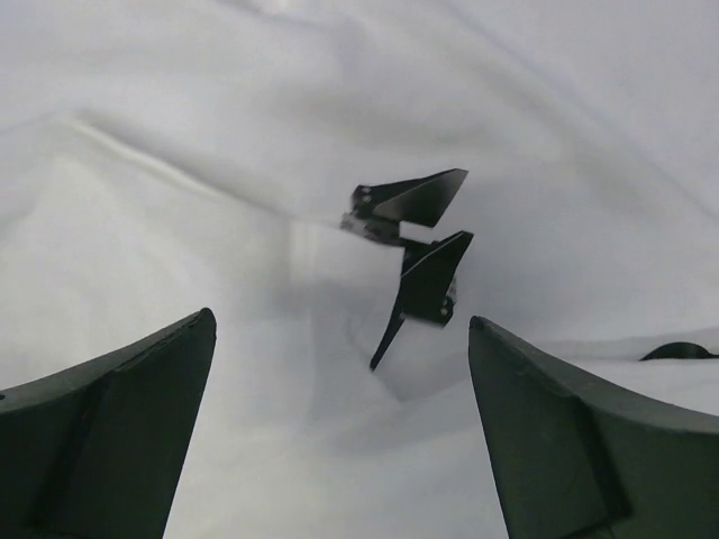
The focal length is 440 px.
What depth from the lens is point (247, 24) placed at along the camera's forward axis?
20.8cm

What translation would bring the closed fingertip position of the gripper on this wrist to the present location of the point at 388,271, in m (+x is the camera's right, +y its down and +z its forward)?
(0.021, -0.018, 0.068)

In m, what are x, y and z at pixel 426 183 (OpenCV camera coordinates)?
(0.033, -0.043, 0.213)

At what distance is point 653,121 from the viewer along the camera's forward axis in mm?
223

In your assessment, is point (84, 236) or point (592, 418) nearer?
point (592, 418)

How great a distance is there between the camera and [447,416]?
0.731ft

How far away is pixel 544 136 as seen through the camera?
22.0 cm

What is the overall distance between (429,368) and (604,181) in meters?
0.13

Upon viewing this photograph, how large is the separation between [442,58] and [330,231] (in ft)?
0.33

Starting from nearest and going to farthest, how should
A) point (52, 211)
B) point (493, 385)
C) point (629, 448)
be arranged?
point (629, 448) < point (493, 385) < point (52, 211)

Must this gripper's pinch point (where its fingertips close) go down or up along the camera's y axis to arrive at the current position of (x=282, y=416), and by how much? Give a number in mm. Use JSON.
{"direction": "down", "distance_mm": 54}

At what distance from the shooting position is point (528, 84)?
0.22 metres

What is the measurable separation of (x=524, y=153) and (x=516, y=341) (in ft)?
0.45

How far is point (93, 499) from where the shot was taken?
0.08 meters

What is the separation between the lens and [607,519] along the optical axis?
0.07m

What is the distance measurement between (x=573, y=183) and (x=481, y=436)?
0.450 feet

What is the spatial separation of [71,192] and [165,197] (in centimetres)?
4.4

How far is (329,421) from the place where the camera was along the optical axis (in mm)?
219

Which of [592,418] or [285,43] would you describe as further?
[285,43]

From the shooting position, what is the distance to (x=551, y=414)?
8.5 centimetres

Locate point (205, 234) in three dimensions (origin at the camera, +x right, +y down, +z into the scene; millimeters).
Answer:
(-74, -18, 211)

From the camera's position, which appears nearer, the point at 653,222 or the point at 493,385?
the point at 493,385

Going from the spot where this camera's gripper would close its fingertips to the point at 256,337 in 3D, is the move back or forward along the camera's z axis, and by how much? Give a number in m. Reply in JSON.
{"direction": "forward", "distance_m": 0.066}

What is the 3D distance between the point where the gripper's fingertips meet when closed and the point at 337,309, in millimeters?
68

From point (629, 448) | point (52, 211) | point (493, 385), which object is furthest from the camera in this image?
point (52, 211)

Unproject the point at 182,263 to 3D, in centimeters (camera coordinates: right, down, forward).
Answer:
(-8.5, -0.4, 21.1)

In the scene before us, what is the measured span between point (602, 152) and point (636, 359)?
0.359ft
